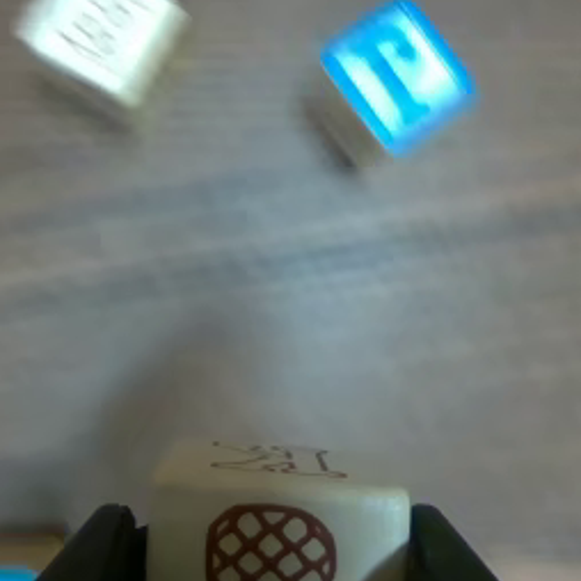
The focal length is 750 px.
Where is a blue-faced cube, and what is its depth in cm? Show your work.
Location: (396, 83)
Edges: (345, 33), (424, 137)
Size in the image = √((424 - 345)² + (137 - 33)²) = 131 px
Actual size ≈ 3.4 cm
Distance from the camera = focal length × actual size / size in the image = 750 × 3.4 / 131 = 19.5 cm
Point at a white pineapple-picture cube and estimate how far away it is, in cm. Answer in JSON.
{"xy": [101, 24], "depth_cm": 18.8}
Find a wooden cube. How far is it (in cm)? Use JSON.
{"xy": [280, 518], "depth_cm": 8.4}
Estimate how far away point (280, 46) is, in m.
0.222
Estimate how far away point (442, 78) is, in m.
0.192
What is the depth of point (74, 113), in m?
0.218
